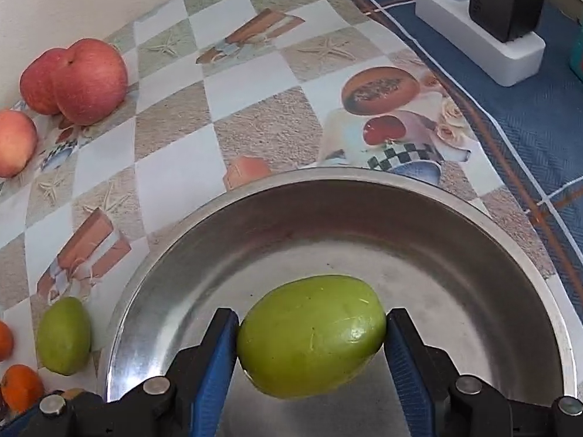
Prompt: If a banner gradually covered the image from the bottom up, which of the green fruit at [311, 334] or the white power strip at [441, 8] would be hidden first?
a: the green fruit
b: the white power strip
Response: a

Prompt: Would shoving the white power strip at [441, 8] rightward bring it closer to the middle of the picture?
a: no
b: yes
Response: a

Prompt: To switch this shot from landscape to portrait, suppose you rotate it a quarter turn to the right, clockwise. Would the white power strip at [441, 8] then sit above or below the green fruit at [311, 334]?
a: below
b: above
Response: a

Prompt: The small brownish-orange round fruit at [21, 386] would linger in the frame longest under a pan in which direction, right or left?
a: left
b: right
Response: a

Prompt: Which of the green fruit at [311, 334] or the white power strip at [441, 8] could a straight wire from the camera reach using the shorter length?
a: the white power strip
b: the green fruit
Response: b

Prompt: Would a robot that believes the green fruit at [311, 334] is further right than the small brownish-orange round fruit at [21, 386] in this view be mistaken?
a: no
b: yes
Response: a

